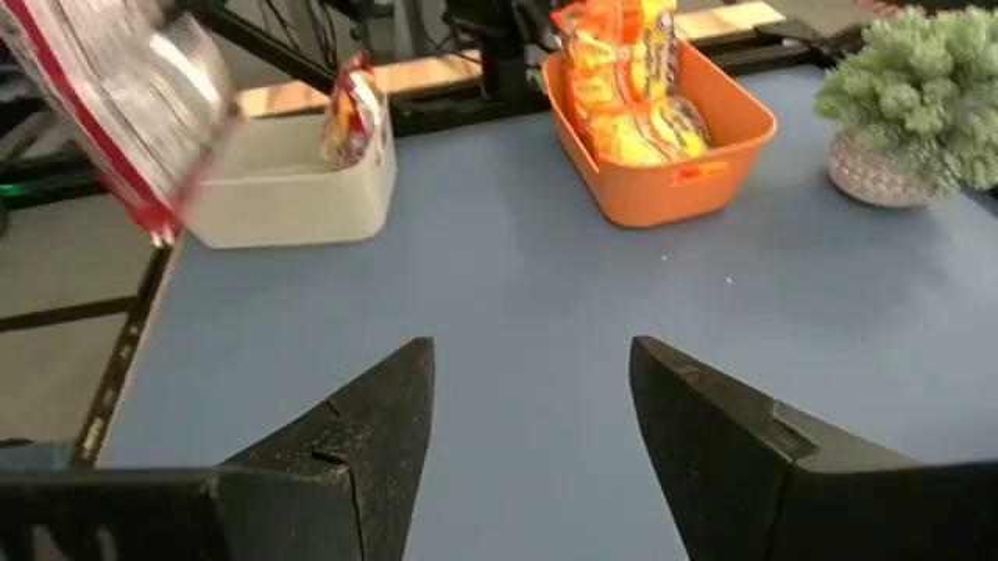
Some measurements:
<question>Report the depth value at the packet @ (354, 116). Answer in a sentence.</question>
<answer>Relative to the camera, the packet @ (354, 116) sits at a depth of 41.1 centimeters.</answer>
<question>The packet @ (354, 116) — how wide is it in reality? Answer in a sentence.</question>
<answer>The packet @ (354, 116) has a width of 5.1 centimeters.</answer>
